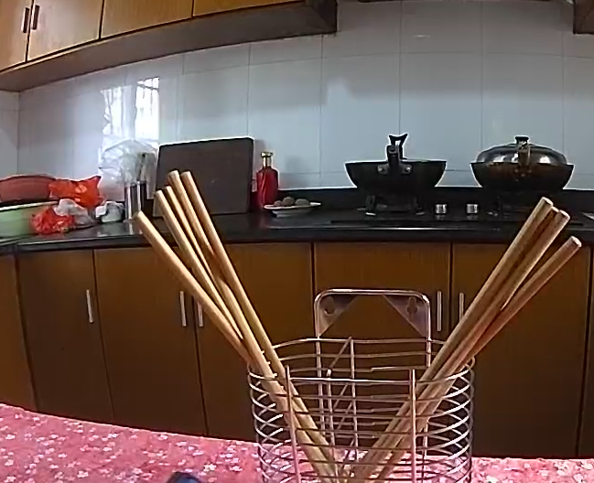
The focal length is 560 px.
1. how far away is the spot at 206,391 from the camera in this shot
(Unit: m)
1.689 m
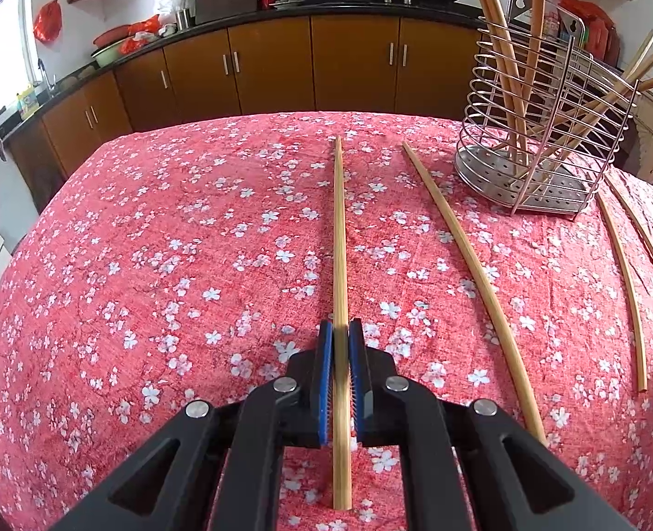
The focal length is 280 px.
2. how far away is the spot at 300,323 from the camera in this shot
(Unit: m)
0.134 m
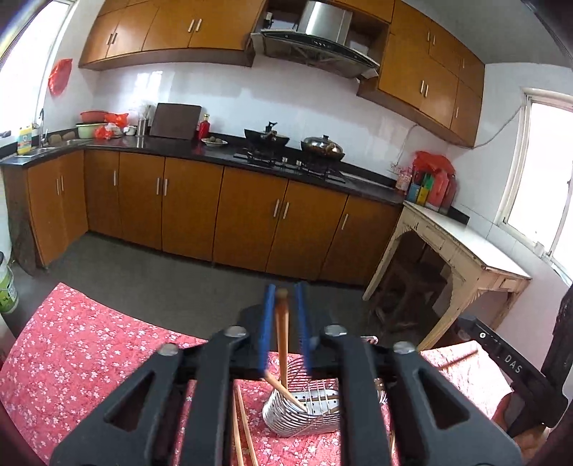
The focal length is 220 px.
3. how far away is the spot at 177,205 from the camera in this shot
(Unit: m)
1.250 m
